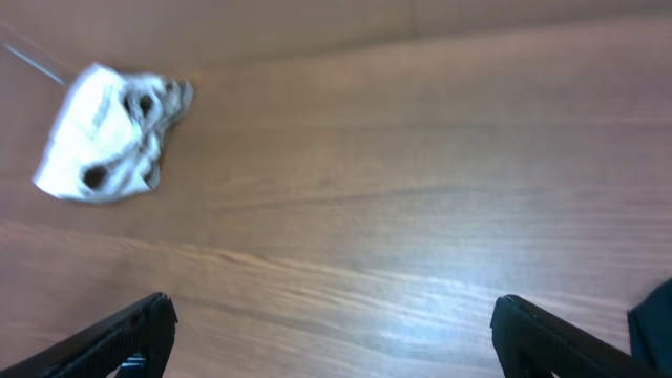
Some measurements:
Relative to the gripper's fingertips, the black fabric at [649, 316] is positioned 0.295 m right, 0.170 m down and 0.168 m forward.
